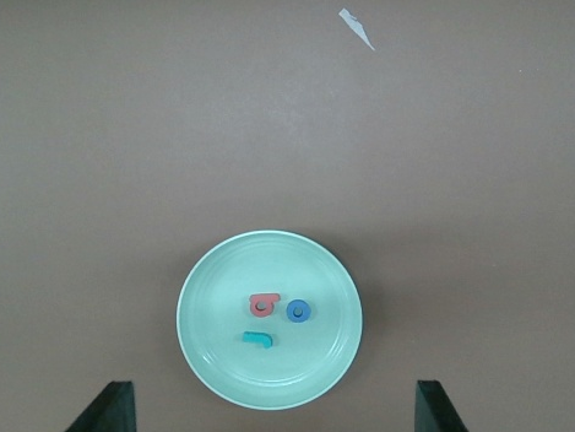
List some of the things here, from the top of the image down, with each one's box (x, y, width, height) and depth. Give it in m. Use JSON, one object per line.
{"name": "mint green plate", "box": [177, 231, 185, 179], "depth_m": 0.529}
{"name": "red plastic piece", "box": [249, 293, 32, 25], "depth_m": 0.524}
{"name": "teal plastic piece", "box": [243, 331, 30, 18], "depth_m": 0.522}

